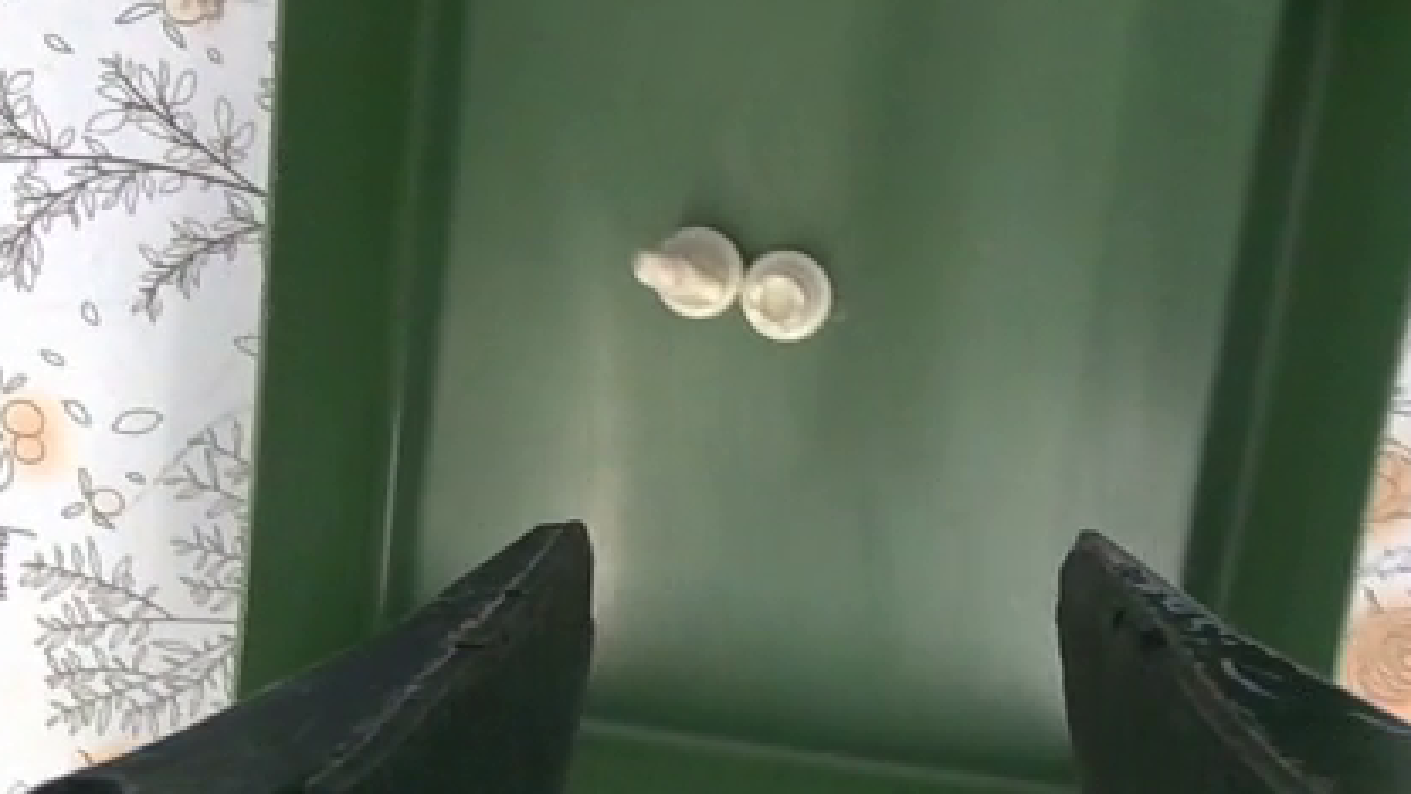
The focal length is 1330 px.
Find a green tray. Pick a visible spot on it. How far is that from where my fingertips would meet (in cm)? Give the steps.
Where the fingertips would meet: at (819, 557), depth ≈ 14.9 cm
Green tray: at (1070, 35), depth ≈ 25.8 cm
Ahead = object depth - fingertip depth = 25.8 - 14.9 = 10.9 cm
Right of the fingertips ≈ 4.8 cm
Down from the fingertips ≈ -8.8 cm
Straight-line distance = √(ahead² + right² + down²) = √(10.9² + 4.8² + (-8.8)²) = 14.8 cm
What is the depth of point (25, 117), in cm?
26.7
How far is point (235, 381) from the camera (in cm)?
27.4
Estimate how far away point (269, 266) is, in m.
0.21
